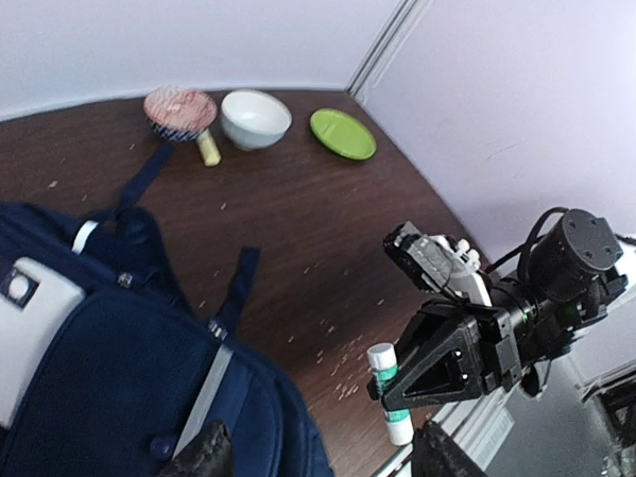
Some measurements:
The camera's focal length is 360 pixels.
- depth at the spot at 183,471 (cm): 6.4
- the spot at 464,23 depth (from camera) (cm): 69.5
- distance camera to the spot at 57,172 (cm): 40.9
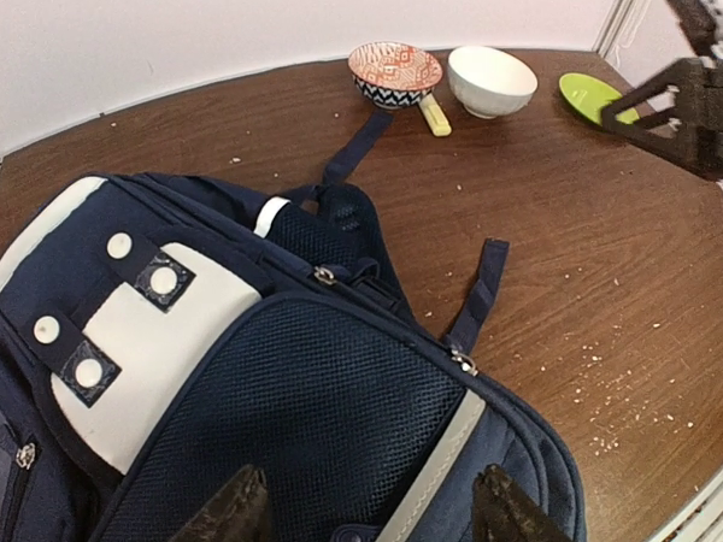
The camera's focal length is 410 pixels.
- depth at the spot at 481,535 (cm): 7.9
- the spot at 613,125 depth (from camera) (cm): 22.4
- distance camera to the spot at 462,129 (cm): 48.5
